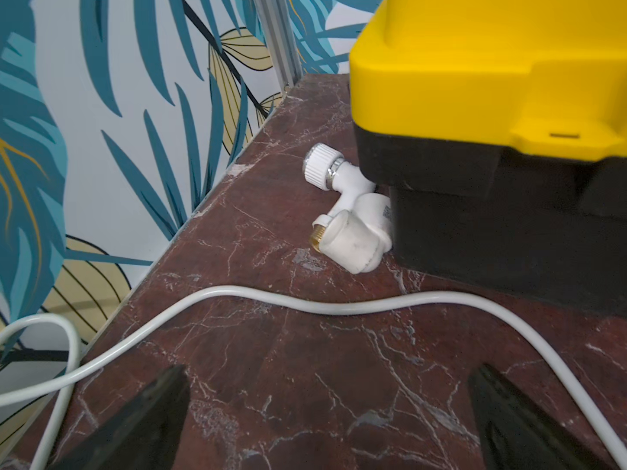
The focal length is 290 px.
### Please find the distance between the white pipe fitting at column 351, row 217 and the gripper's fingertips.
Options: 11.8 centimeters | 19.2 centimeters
11.8 centimeters

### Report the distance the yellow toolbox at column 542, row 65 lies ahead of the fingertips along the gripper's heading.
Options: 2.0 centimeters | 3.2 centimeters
3.2 centimeters

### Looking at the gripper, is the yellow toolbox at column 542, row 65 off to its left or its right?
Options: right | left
right

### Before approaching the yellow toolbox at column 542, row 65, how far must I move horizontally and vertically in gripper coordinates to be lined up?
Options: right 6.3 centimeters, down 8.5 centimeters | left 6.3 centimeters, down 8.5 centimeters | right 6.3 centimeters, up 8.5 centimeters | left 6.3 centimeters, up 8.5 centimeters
right 6.3 centimeters, up 8.5 centimeters

